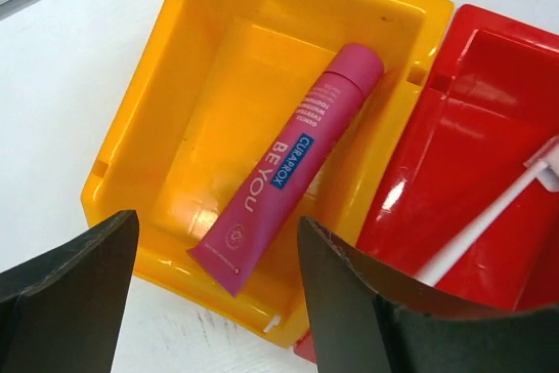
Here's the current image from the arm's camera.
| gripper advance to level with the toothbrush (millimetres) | 62 |
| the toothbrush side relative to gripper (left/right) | right |
